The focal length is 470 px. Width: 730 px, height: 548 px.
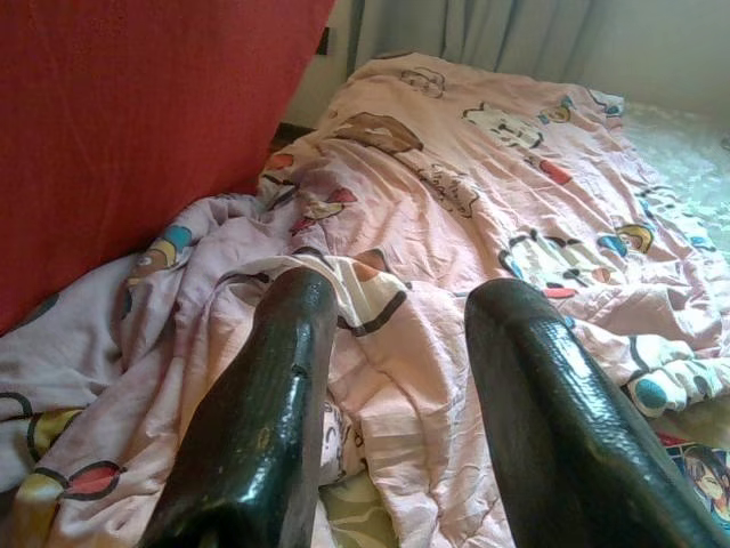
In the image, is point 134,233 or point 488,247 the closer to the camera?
point 134,233

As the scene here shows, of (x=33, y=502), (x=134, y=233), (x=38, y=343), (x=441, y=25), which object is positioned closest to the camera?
(x=33, y=502)

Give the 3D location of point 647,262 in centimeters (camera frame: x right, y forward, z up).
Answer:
(44.7, 71.8, 1.7)

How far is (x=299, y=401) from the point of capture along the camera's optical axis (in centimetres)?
6.3

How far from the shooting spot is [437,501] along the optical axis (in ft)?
1.252

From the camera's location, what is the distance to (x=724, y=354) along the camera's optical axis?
0.564 meters

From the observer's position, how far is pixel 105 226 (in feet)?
1.329

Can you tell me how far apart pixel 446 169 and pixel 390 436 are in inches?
21.44

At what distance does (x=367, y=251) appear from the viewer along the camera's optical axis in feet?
1.935

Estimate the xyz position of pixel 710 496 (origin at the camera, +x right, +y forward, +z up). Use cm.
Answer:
(33.2, 43.5, -21.4)

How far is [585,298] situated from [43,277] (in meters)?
0.569

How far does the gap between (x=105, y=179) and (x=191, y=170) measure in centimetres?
13.9

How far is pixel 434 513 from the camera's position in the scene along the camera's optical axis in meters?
0.373

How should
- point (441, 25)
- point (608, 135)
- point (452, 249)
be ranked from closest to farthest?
point (452, 249) → point (608, 135) → point (441, 25)

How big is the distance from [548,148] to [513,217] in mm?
342

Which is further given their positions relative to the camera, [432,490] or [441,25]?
[441,25]

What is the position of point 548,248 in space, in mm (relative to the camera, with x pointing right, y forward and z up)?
(280, 697, 37)

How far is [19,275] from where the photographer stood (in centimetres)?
33.7

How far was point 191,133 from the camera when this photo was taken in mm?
438

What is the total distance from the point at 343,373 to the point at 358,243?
9.21 inches

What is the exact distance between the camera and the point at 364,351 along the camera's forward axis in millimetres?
438

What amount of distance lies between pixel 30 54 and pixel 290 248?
398 millimetres

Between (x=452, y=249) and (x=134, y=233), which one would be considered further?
(x=452, y=249)
